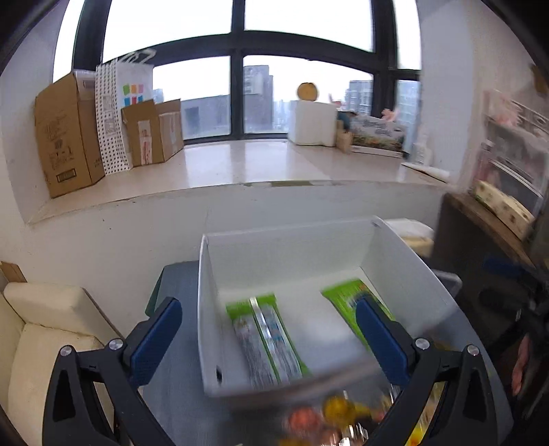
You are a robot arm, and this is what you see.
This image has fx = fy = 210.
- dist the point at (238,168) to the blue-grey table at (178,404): 49 centimetres.
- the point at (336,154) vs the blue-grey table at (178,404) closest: The blue-grey table at (178,404).
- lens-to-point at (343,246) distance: 35 centimetres.
